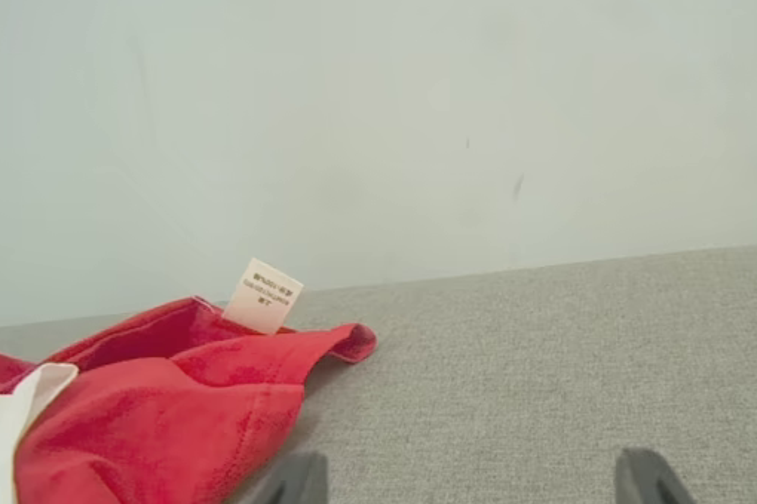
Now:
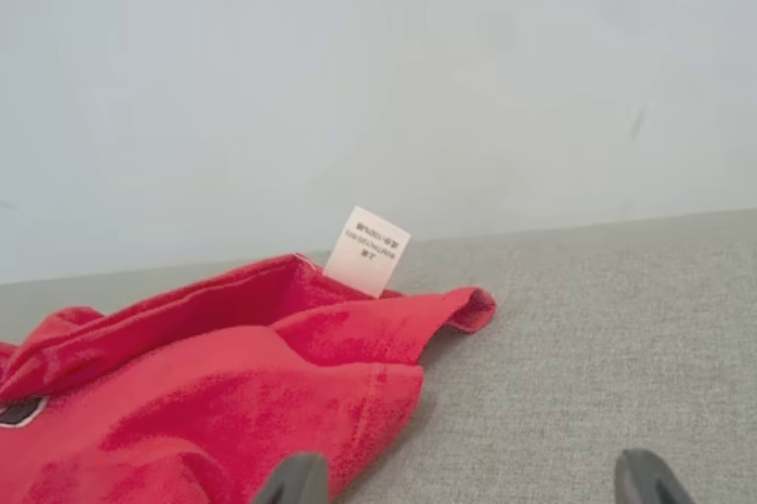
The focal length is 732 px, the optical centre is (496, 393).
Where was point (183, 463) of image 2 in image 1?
[92, 469]
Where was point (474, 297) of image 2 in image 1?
[354, 331]
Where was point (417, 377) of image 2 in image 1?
[299, 393]
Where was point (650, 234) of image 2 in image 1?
[518, 280]
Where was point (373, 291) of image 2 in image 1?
[268, 330]
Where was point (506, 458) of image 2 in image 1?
[376, 462]
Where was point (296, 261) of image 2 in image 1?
[196, 304]
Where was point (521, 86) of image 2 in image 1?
[412, 154]
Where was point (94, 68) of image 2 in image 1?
[9, 135]
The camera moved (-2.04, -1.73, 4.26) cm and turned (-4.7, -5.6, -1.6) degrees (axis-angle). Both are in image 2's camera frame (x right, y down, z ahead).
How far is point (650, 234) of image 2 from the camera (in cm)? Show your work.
Match in image 1: (518, 280)
Lens distortion: small
With the camera's turn undone = (518, 280) rotated by (4.7, 5.6, 1.6) degrees = (595, 218)
Disparity in x = 595 - 650 = -55 px
Pixels from centre = 595 - 496 = 99 px
Depth = (focal length * move right - pixels from centre * move ahead) / disparity = (732 * (-2.04) - 99 * 4.26) / (-55) = (-1493.28 - 421.74) / (-55) = -1915.02 / (-55) = 34.8 cm
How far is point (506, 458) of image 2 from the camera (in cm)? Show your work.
Match in image 1: (376, 462)
Lens distortion: small
With the camera's turn undone = (376, 462) rotated by (4.7, 5.6, 1.6) degrees = (448, 399)
Disparity in y = 399 - 458 = -59 px
Pixels from centre = 399 - 393 = 6 px
Depth = (focal length * move down - pixels from centre * move ahead) / disparity = (732 * (-1.73) - 6 * 4.26) / (-59) = (-1266.36 - 25.56) / (-59) = -1291.92 / (-59) = 21.9 cm
